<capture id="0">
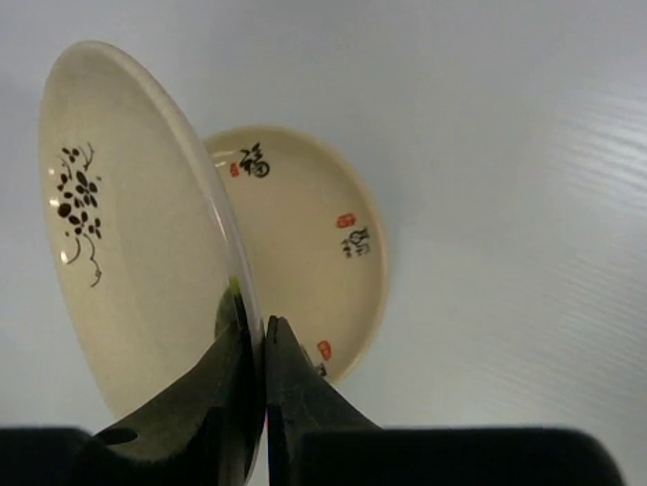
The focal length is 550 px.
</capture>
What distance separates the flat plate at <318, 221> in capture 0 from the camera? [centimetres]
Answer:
28.7 cm
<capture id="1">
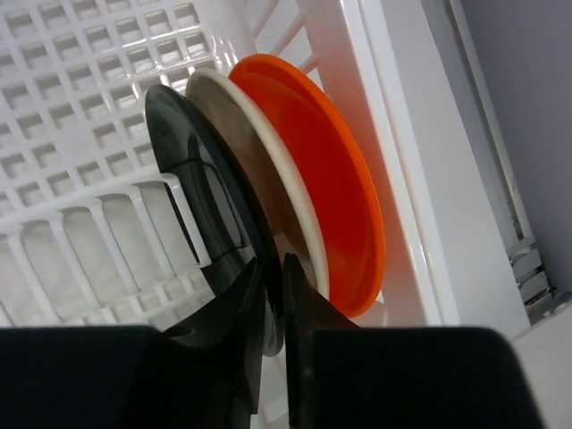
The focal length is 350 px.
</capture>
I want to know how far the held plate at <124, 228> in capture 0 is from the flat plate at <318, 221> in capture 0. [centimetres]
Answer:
11.2 cm
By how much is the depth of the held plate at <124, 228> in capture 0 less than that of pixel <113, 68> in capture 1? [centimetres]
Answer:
3.5 cm
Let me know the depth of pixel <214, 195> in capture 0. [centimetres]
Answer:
15.8 cm
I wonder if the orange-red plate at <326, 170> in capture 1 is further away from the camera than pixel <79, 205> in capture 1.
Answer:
no
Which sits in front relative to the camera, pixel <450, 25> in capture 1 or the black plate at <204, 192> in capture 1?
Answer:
the black plate at <204, 192> in capture 1
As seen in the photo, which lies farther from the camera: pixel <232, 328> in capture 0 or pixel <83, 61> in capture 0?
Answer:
pixel <83, 61> in capture 0
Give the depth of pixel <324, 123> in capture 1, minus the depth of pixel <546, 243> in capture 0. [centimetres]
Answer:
-12.4 cm
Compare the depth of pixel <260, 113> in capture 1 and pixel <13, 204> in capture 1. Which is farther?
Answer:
pixel <13, 204> in capture 1
